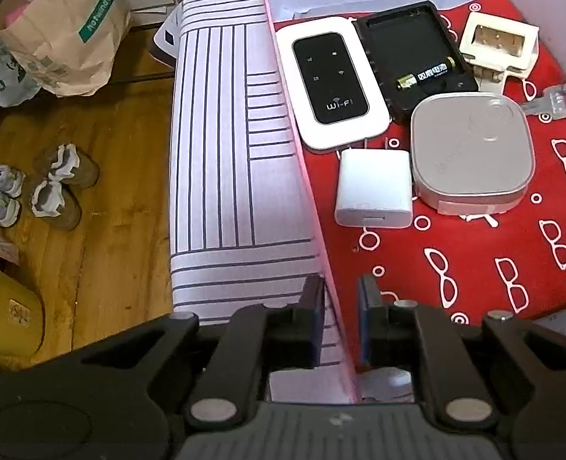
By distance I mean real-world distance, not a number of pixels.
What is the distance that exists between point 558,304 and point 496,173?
0.274 ft

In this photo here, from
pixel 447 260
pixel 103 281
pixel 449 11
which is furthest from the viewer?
pixel 103 281

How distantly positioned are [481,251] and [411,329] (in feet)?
0.500

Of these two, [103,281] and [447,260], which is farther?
[103,281]

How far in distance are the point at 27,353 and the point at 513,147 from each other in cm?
107.1

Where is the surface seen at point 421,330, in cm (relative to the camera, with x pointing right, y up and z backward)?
(2.9, -2.2, -8.8)

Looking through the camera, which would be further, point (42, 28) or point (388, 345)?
point (42, 28)

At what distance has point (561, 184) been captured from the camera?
0.747 feet

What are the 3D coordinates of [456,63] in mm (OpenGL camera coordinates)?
(118, 113, -264)

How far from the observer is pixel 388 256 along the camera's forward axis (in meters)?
0.241

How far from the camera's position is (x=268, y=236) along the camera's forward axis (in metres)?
0.267

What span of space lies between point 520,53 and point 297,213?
0.190 m

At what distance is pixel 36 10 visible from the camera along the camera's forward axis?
30.40 inches

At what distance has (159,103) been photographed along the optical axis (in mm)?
1179

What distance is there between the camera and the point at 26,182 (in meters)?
1.109

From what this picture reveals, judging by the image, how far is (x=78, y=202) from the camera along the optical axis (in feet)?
3.593

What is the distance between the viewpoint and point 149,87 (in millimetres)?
1207

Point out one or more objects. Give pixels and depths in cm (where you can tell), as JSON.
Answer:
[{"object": "small white charger cube", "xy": [375, 197], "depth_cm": 23.6}, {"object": "pink cardboard box", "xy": [318, 208]}, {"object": "striped cloth", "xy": [228, 150], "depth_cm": 29.4}, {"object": "blurred metal key", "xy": [554, 102], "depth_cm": 24.3}, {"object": "black battery case", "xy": [411, 57], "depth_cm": 27.5}, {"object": "cream plastic holder", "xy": [499, 42], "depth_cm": 25.5}]
